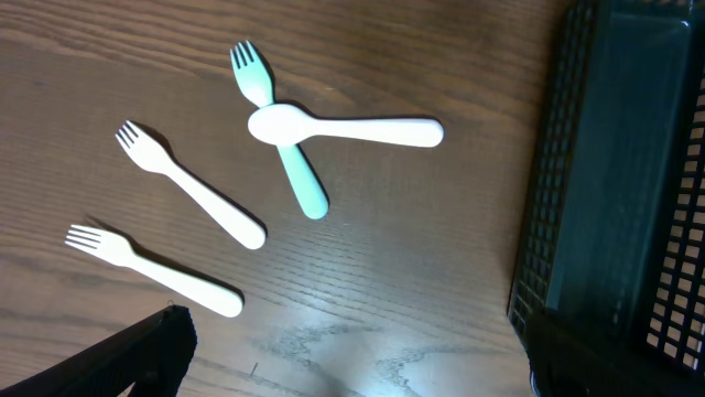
If a horizontal line sweeps up the photo from its bottom edge, which would it touch first, the teal fork at pixel [253, 77] or the white fork at pixel [143, 148]?
[a] the white fork [b] the teal fork

a

If the teal fork at pixel [253, 77] and the white fork at pixel [143, 148] were packed in a box in reverse order from how the photo shows them, which side would the white fork at pixel [143, 148] be on, left or right?
[a] left [b] right

b

